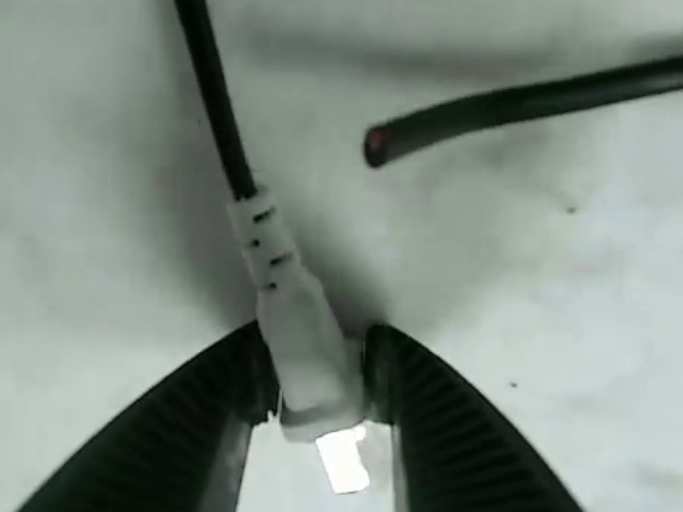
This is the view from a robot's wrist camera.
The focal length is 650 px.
How far does the camera sit from the plug at x=295, y=325? In cm, please. Reply in plain English.
Answer:
About 11.7 cm.
Q: distance between the plug at x=295, y=325 and the metal prong at x=345, y=463? In cm, please. Reply in plain English.
Answer:
It's about 3.3 cm.
What's the camera depth reading for the metal prong at x=345, y=463? In cm, please. Reply in plain English.
Answer:
12.9 cm from the camera.
Tell me the distance between the camera and pixel x=544, y=431. In cm, please. Reply in plain English.
Answer:
Somewhere near 14.1 cm.
What is the depth value of pixel x=564, y=396? In cm, please. Reply in plain English.
Answer:
Roughly 13.7 cm from the viewpoint.
From where the camera is, is pixel x=217, y=31 the more distant one compared to pixel x=22, y=307? Yes or no?
Answer:
no
distance camera pixel x=67, y=306
In cm, please. Reply in plain English.
Answer:
About 12.7 cm from the camera.
